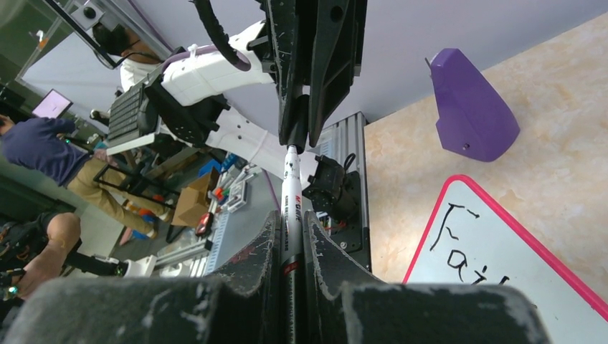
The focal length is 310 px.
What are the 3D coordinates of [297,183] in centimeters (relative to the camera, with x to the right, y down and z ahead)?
(-0.4, 0.5, 15.9)

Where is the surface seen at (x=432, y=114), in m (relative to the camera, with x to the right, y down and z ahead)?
(0.283, -0.132, 0.681)

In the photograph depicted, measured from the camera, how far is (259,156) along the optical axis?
0.528 m

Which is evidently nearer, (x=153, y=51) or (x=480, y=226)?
(x=480, y=226)

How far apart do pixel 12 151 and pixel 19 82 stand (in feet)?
4.075

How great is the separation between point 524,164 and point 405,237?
0.224 m

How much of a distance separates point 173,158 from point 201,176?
92.7cm

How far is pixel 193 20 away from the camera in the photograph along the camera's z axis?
2.280 ft

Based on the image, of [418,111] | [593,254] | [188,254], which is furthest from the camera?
[188,254]

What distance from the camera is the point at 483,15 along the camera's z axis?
0.629m

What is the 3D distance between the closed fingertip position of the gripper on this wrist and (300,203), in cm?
0.7

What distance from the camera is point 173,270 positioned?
100.3 cm

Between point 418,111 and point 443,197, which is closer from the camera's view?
point 443,197

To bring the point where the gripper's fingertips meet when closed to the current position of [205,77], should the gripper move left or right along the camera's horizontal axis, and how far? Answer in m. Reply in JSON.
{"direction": "left", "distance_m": 0.126}

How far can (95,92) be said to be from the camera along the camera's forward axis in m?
3.251

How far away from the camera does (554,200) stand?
1.434 ft

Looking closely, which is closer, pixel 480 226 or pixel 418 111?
pixel 480 226

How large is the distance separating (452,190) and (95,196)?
3.230m

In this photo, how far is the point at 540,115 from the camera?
521 mm

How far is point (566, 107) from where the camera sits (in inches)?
19.71

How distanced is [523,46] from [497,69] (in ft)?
0.326

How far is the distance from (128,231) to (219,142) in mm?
3981

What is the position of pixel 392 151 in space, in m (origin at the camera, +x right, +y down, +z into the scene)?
(0.198, -0.051, 0.694)

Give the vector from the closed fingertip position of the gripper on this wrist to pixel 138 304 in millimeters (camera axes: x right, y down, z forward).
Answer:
(-13, -7, -117)

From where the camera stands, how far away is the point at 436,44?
2.245 ft

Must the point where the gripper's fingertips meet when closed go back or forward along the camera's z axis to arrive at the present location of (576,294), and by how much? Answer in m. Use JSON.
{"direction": "forward", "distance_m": 0.047}

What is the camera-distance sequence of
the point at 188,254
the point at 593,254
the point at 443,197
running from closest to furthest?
1. the point at 443,197
2. the point at 593,254
3. the point at 188,254
